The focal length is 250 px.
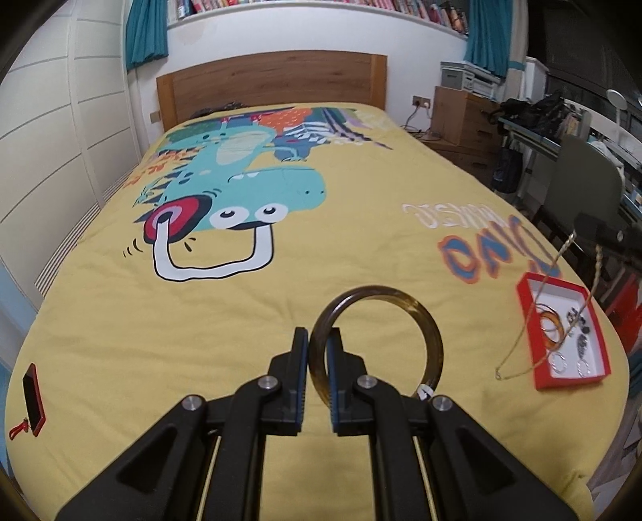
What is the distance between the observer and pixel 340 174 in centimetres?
64.0

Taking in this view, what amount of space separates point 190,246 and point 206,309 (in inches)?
6.37

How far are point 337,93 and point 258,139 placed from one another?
2.726ft

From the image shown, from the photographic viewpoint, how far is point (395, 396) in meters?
0.07

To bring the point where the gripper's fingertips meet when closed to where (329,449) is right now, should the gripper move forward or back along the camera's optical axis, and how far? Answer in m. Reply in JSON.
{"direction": "forward", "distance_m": 0.070}

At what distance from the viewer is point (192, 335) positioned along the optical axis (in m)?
0.29

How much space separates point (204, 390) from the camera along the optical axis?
0.24m

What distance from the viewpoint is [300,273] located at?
1.202 ft

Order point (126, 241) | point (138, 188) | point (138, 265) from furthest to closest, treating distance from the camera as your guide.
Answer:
point (138, 188), point (126, 241), point (138, 265)

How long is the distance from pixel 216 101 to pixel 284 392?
175.6cm

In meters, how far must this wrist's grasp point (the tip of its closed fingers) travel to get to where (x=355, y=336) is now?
0.18

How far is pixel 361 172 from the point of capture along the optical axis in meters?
0.66

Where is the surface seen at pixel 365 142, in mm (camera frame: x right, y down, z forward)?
(199, -535, 917)

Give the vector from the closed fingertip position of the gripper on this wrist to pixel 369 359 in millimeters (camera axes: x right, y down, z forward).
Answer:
(61, 70, 141)

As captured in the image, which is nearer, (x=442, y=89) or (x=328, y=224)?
(x=328, y=224)

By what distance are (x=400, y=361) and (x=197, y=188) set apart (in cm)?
63.9

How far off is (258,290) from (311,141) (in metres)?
0.77

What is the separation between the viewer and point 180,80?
1.07 m

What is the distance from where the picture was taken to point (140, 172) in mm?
828

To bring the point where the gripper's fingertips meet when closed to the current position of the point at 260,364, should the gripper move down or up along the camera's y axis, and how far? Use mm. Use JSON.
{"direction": "down", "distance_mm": 77}

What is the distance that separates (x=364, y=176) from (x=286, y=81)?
3.873ft

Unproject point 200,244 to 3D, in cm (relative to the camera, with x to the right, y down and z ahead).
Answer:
(-22.0, -4.9, 42.4)

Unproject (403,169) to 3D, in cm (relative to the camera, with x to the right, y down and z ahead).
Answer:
(27.2, -32.1, 70.4)

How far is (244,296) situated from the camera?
0.34 metres

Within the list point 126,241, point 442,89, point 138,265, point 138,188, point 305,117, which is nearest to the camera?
point 138,265

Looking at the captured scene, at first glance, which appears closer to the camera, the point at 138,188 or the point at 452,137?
the point at 138,188

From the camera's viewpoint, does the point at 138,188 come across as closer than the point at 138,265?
No
